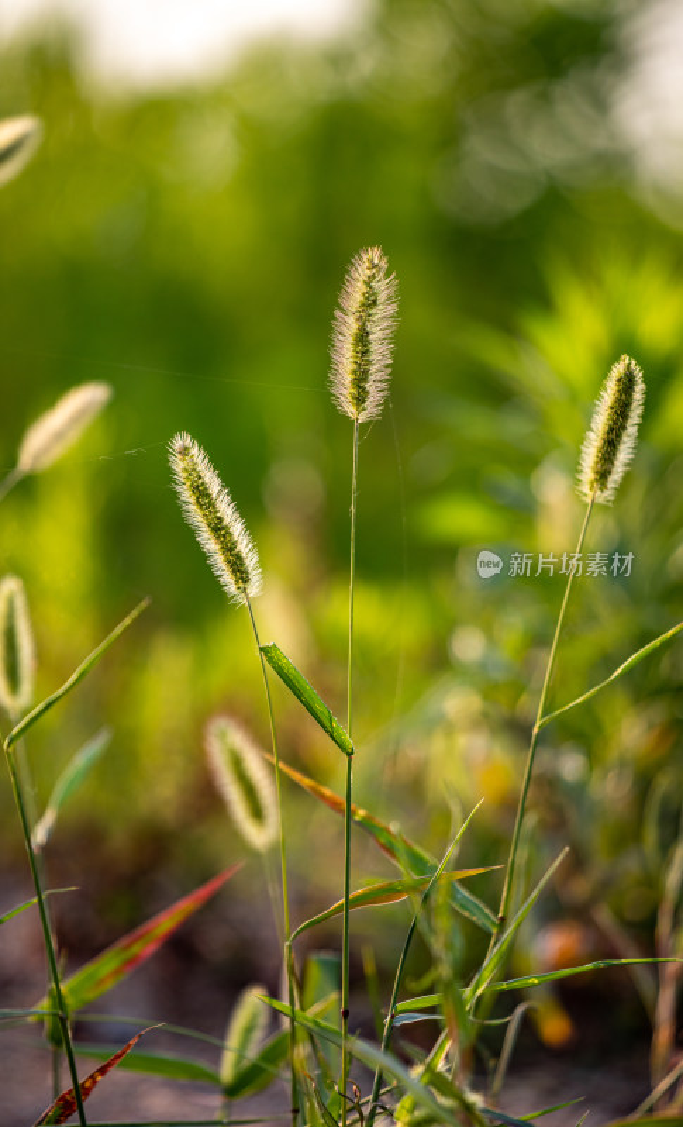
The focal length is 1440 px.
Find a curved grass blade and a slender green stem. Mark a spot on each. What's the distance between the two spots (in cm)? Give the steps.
Curved grass blade: pixel (396, 845), depth ≈ 45.2 cm
Slender green stem: pixel (535, 740), depth ≈ 43.3 cm
Offset in the image plane ≈ 5.5 cm
Depth offset = 45.2 - 43.3 = 1.9 cm
Total distance = √(offset in the image plane² + depth offset²) = √(5.5² + 1.9²) = 5.8 cm
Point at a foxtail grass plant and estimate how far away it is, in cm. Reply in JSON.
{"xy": [242, 590], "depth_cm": 41.4}
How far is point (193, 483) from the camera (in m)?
0.402
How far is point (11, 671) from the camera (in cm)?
48.4
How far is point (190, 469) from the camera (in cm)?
40.1
